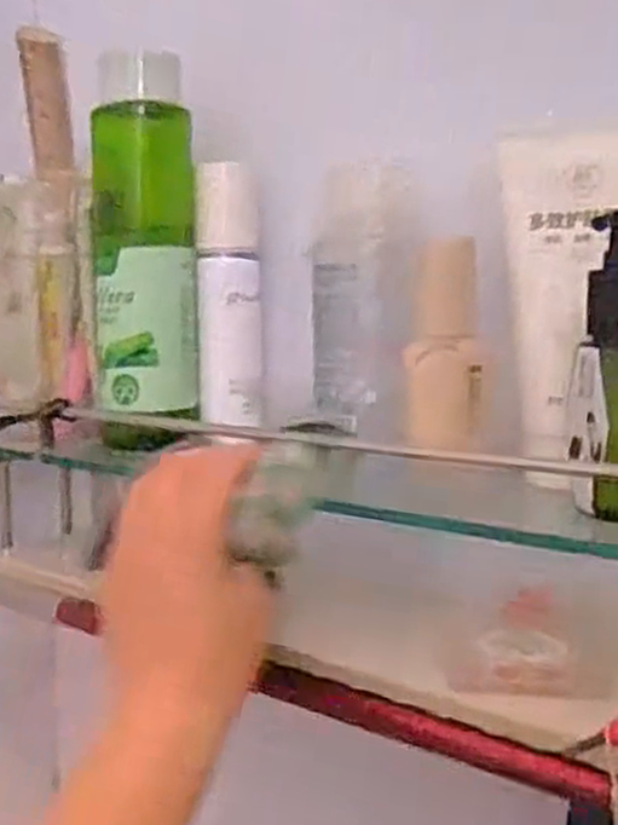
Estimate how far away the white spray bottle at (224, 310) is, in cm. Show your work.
Endpoints: (226, 160), (232, 426)
True size ≈ 15.4 cm
Size in the image = √((232 − 226)² + (426 − 160)²) = 266 px
Focal length ≈ 950 px
Depth = focal length × true size / size in the image = 950 × 15.4 / 266 = 55.0 cm
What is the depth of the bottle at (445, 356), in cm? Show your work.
Endpoints: (447, 237), (445, 450)
True size ≈ 9.3 cm
Size in the image = √((447 − 445)² + (450 − 237)²) = 213 px
Depth = focal length × true size / size in the image = 950 × 9.3 / 213 = 41.5 cm
